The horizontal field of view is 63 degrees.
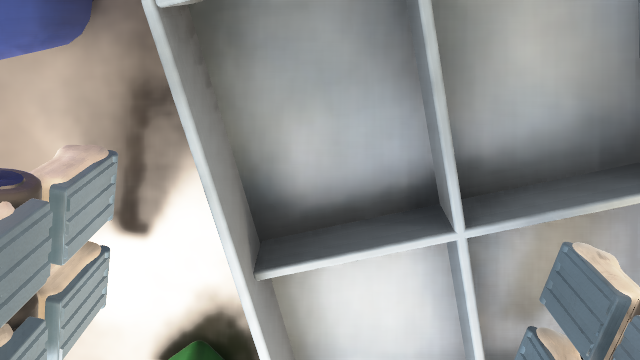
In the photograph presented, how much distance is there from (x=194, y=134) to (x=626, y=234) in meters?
0.131

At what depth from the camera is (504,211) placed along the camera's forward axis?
14.2cm

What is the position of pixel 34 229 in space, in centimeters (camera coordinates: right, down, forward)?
(-5.3, 0.9, 9.8)

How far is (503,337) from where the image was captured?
17.3 cm

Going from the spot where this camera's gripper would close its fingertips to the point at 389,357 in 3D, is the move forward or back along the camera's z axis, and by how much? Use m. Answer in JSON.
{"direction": "forward", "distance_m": 0.028}

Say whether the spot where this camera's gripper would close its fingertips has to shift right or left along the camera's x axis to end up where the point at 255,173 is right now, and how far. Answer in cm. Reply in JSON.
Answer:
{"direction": "left", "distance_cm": 2.1}

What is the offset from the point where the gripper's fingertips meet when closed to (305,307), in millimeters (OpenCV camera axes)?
(-7, 15, 22)

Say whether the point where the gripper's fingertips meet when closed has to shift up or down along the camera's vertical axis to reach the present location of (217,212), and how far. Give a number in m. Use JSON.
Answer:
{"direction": "up", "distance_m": 0.018}

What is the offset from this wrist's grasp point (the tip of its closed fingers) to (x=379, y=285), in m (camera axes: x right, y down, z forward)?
(0.017, 0.007, 0.019)

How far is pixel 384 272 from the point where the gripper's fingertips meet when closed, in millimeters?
25

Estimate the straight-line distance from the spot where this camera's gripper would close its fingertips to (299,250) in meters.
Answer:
0.010

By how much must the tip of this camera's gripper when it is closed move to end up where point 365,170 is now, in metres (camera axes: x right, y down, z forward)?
(0.011, -0.029, 0.005)

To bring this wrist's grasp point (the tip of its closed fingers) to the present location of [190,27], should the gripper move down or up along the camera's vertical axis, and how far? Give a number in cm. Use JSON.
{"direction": "up", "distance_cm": 6.5}

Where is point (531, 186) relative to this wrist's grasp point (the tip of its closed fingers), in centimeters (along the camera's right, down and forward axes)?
(5.9, -2.4, 0.5)

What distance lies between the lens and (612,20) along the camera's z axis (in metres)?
0.138

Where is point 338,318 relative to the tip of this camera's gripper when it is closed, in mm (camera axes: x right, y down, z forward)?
(4, 19, 23)

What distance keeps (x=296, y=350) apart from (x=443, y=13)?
11.5 centimetres

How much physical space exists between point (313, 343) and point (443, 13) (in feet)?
0.361

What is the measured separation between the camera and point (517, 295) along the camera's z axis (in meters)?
0.167

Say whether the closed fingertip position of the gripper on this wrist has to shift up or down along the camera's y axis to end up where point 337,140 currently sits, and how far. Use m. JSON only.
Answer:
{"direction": "up", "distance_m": 0.037}
